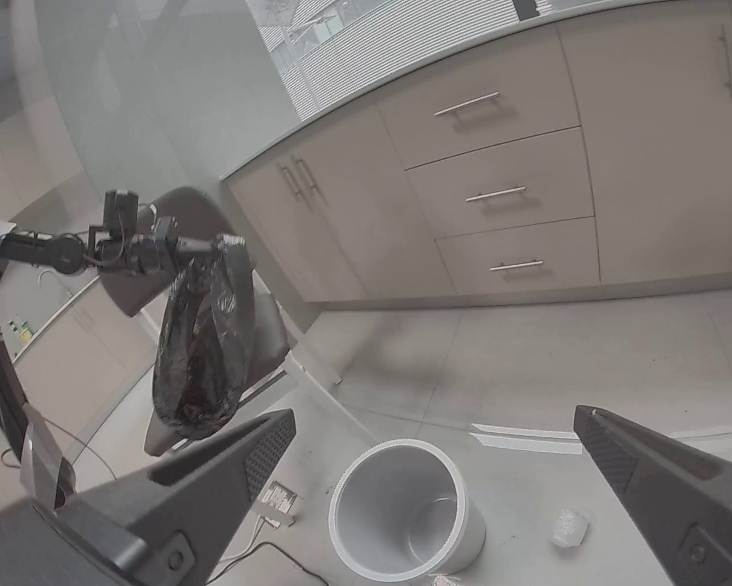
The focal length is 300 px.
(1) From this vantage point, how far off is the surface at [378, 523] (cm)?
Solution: approx. 50.9 centimeters
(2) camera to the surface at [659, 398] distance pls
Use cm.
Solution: approx. 44.5 centimeters
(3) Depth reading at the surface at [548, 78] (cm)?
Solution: approx. 41.7 centimeters
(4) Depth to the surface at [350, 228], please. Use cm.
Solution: approx. 99.0 centimeters
